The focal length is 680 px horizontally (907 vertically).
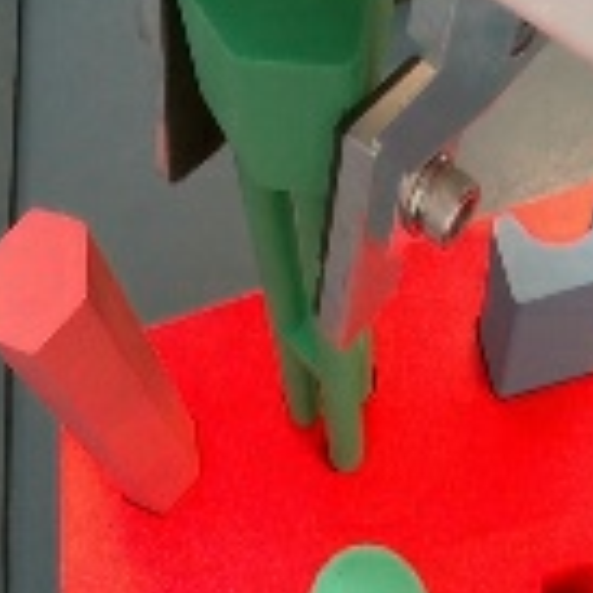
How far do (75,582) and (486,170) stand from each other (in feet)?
0.768

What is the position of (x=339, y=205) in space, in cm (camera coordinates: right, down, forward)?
(0.8, -1.2, 12.6)

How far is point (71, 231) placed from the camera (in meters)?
0.170

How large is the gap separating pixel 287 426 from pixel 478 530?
70 mm

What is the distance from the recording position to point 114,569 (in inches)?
9.40

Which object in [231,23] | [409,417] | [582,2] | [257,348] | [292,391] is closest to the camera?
[582,2]

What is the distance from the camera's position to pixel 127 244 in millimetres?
356

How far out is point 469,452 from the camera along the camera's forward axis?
236mm

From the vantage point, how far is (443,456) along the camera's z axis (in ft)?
0.777

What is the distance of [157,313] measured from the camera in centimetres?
33.6

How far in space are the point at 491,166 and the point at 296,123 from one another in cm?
23.0

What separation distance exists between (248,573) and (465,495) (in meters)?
0.076

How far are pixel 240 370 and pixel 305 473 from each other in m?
0.041

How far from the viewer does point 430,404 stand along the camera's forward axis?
245 mm

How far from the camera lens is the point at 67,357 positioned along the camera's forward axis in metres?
0.166

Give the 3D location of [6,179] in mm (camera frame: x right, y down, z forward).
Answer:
(-165, -50, 375)

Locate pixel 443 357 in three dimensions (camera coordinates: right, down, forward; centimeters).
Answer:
(5.3, 1.7, 25.1)

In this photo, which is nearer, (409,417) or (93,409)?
(93,409)

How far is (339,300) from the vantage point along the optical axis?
0.452ft

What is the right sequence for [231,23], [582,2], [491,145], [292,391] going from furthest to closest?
1. [491,145]
2. [292,391]
3. [231,23]
4. [582,2]

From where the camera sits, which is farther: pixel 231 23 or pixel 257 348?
pixel 257 348

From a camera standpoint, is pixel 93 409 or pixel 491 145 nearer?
pixel 93 409
